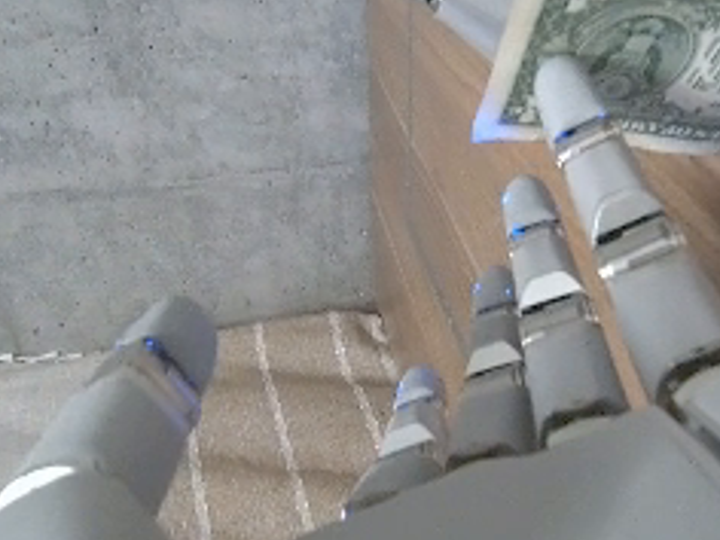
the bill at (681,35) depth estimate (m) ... 0.164
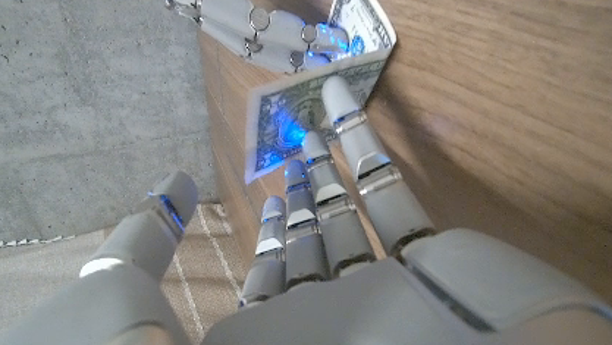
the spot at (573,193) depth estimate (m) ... 0.119
